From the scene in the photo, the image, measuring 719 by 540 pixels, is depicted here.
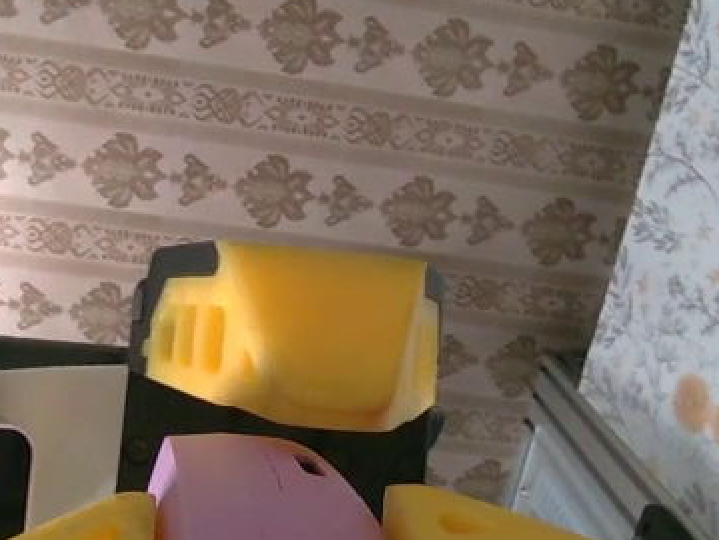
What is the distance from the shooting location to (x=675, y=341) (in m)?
0.61

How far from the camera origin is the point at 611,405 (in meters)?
0.68

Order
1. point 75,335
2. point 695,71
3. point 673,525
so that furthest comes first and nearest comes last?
point 75,335, point 695,71, point 673,525

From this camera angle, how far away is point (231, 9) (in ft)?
2.11

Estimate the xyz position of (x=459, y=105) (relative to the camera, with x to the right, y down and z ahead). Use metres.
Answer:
(0.088, -0.148, 0.706)

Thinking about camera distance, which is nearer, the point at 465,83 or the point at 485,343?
the point at 465,83

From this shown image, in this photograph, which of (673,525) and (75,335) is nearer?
(673,525)

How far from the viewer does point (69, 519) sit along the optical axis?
0.08m

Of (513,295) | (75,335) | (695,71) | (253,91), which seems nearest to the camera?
(695,71)

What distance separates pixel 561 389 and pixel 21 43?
0.57 m

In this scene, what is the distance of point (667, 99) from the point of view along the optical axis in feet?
2.12

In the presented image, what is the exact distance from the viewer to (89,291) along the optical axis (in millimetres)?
705

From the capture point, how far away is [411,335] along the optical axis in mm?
118

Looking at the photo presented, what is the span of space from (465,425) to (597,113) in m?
0.33

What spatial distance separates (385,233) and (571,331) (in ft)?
0.71

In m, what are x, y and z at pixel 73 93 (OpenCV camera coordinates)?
(-0.245, -0.152, 0.641)

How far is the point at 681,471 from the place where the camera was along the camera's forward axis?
0.58m

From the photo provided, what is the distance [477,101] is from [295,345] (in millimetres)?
624

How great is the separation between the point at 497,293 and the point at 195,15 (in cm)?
38.4

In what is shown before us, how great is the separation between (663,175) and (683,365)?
0.15m

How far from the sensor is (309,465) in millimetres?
91

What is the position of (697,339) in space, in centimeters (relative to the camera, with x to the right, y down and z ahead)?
(23.6, 4.8, 58.2)

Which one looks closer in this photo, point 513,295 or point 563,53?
point 563,53
